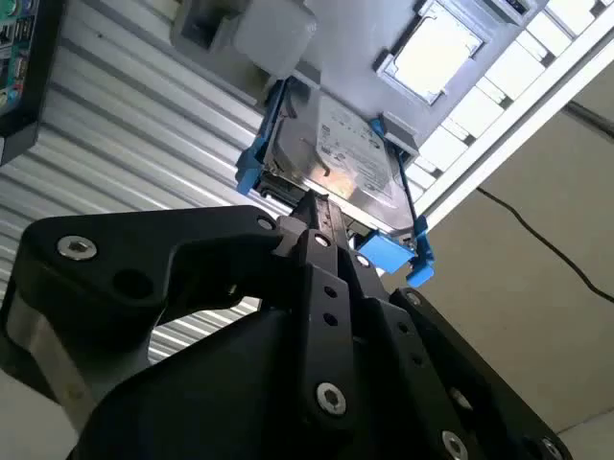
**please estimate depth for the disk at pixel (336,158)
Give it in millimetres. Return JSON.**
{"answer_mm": 223}

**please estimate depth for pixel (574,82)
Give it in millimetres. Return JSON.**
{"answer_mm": 297}

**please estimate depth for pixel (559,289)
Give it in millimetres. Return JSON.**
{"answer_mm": 1548}

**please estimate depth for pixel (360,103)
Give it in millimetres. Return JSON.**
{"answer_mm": 308}

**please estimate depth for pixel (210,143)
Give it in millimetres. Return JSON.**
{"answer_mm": 347}

